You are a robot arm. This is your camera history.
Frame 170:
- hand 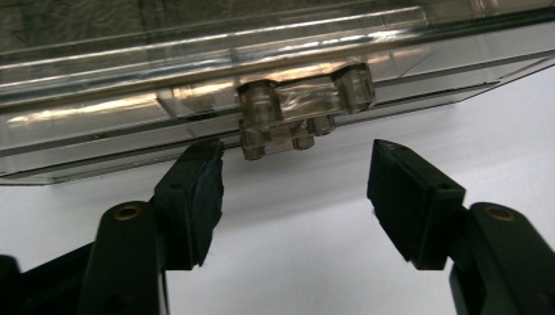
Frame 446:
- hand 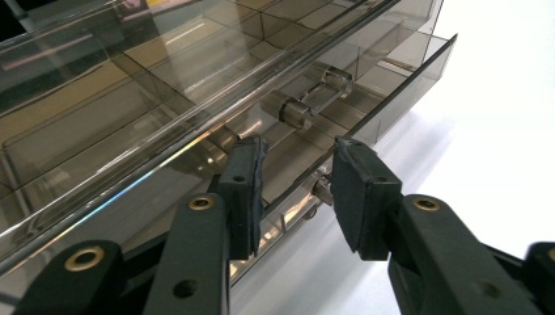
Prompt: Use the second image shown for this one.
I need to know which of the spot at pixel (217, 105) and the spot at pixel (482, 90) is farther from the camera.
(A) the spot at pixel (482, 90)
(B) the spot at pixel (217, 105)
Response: (A)

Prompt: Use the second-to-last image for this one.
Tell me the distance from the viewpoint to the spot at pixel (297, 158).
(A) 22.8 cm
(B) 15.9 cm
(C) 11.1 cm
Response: (B)

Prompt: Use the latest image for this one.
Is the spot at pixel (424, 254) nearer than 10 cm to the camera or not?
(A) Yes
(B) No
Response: (A)

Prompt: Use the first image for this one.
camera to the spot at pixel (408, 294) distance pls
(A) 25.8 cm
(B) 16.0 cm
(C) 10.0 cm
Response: (B)

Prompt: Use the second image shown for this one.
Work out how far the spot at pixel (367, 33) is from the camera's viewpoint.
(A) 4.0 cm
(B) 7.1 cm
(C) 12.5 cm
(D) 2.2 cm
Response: (C)

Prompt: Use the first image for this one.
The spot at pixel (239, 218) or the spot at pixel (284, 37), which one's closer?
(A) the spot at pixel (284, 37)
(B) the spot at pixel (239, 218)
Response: (A)

